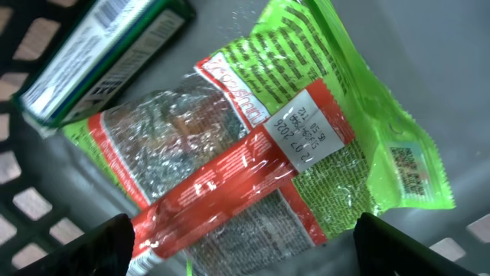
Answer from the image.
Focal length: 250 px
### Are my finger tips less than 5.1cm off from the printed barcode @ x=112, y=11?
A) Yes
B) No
B

